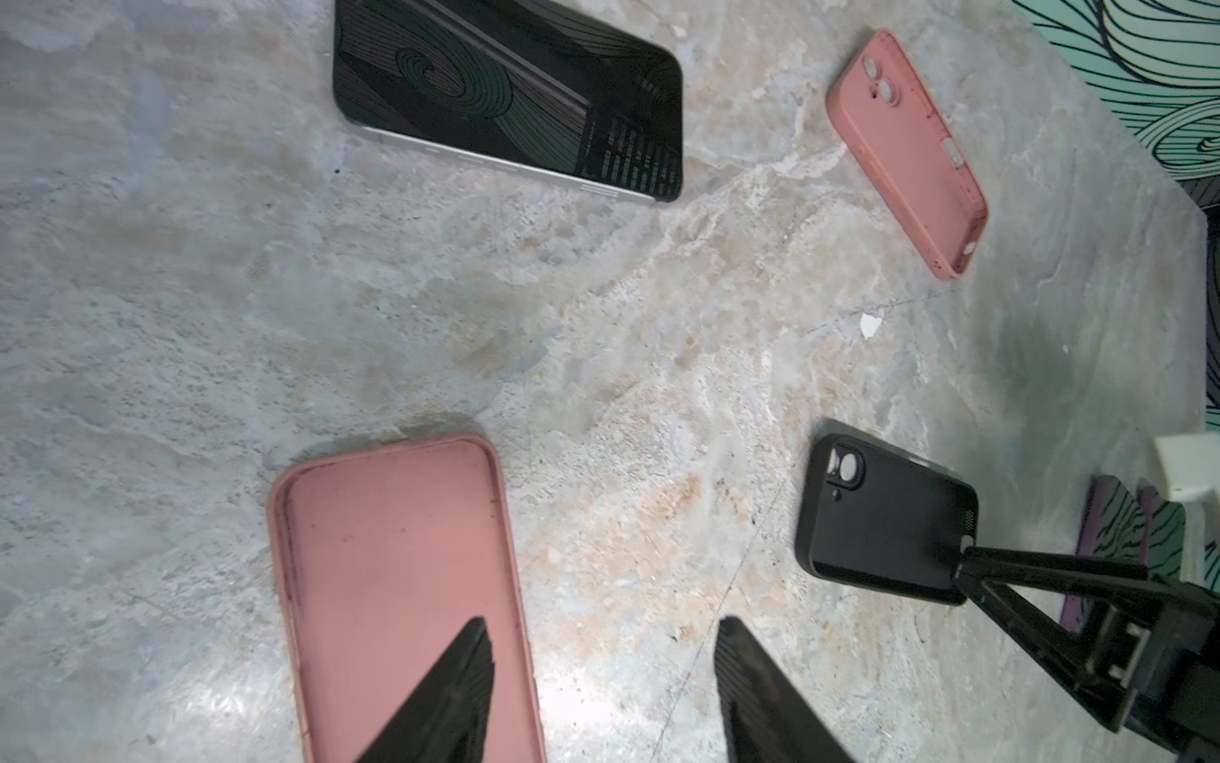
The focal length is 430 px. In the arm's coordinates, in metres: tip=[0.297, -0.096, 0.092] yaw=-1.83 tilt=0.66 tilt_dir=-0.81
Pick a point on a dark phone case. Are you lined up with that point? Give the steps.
Dark phone case: pixel (879, 538)
Spot straight below the gripper: (516, 547)
Error right in the picture ≈ 0.221 m
Error up in the picture ≈ -0.017 m, after correcting for the viewing angle (in raw pixels, the point is above the landing spot)
Picture right, in the arm's axes = (cos(yaw), sin(yaw)) = (cos(-1.83), sin(-1.83)) = (-0.256, -0.967)
Picture up, in the arm's axes = (-sin(yaw), cos(yaw)) = (0.967, -0.256)
Move = error right × picture right + error up × picture up = 0.221 × (-0.256, -0.967) + (-0.017) × (0.967, -0.256) = (-0.073, -0.209) m
New position = tip + move = (0.297, -0.096) + (-0.073, -0.209) = (0.224, -0.305) m
Distance to move = √((-0.073)² + (-0.209)²) = 0.221 m
Lined up (within 0.02 m)? 0.221 ≥ 0.02, so no
